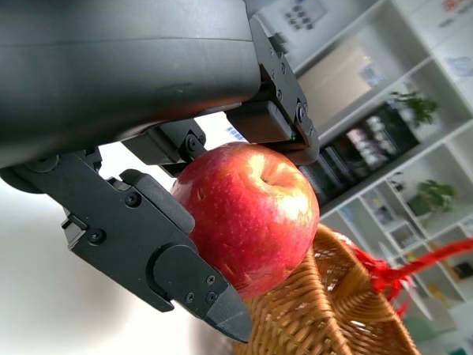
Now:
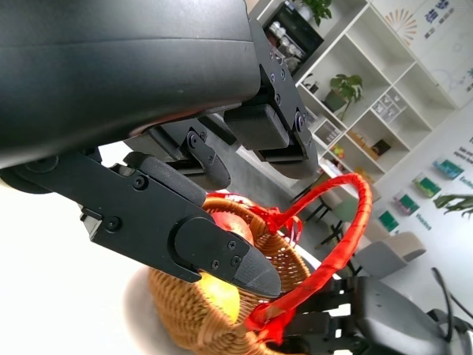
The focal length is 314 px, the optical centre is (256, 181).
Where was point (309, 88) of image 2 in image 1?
[393, 186]
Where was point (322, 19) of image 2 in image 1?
[422, 123]
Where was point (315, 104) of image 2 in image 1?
[397, 204]
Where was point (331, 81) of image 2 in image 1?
[419, 184]
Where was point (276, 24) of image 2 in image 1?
[374, 118]
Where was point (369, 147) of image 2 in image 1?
[450, 266]
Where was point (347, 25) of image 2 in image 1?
[448, 135]
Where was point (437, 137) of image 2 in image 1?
out of view
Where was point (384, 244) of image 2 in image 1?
out of view
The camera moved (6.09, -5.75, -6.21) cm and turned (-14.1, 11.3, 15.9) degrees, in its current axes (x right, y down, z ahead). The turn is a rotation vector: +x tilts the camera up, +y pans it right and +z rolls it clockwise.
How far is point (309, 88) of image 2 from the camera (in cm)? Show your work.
Same point in image 1: (393, 186)
Lens distortion: small
Corrected for the turn = (393, 186) rotated by (14.1, -11.3, -15.9) degrees = (314, 81)
Disparity in y = 81 − 88 = -7 px, too small to triangulate
Depth by eye ≈ 357.3 cm
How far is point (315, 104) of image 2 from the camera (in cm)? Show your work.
Same point in image 1: (397, 204)
Lens distortion: small
Corrected for the turn = (397, 204) rotated by (14.1, -11.3, -15.9) degrees = (321, 98)
Disparity in x = 321 − 315 = 6 px, too small to triangulate
Depth by eye ≈ 360.0 cm
